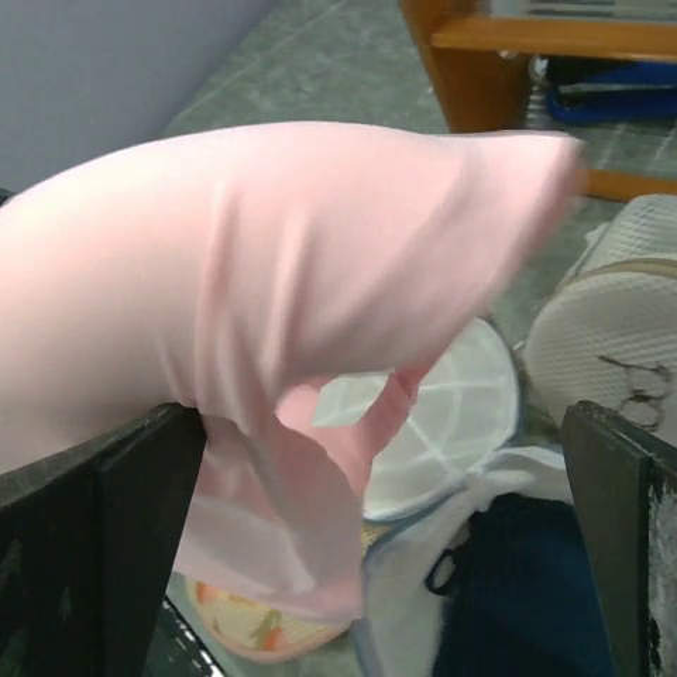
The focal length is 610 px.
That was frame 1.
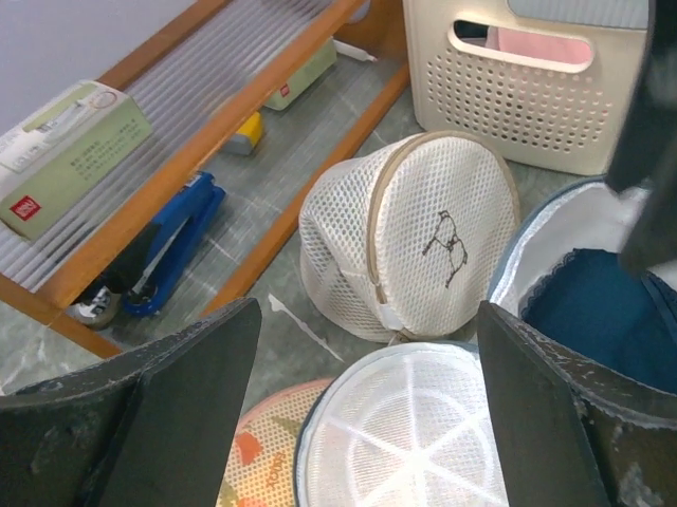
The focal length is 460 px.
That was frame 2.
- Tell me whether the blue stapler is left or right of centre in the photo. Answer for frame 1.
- Right.
